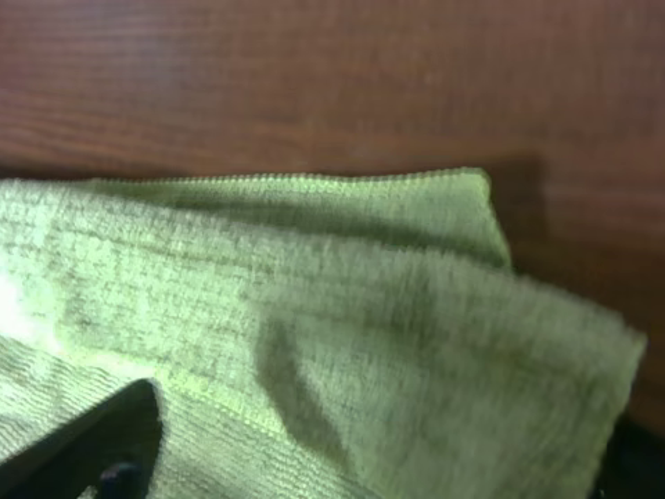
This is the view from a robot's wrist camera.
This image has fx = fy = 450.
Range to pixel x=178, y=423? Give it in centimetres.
Looks like 13 centimetres.
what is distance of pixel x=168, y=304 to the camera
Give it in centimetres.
Depth: 13 centimetres.
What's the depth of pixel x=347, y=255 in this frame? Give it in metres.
That's 0.11 metres.
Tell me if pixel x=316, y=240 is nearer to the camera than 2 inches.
no
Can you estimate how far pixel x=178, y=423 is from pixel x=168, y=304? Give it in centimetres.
My estimate is 4 centimetres.
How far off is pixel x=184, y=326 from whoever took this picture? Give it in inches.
Roughly 5 inches from the viewpoint.
